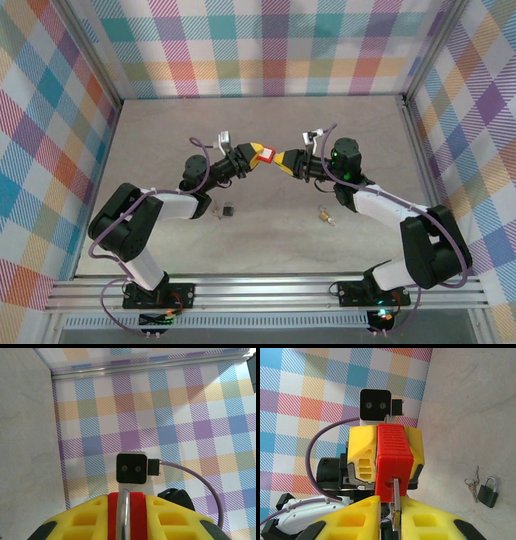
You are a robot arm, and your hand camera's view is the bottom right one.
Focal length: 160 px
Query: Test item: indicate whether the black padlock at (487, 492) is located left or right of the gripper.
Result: right
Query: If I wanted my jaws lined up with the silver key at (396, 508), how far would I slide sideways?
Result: 0.4 centimetres right
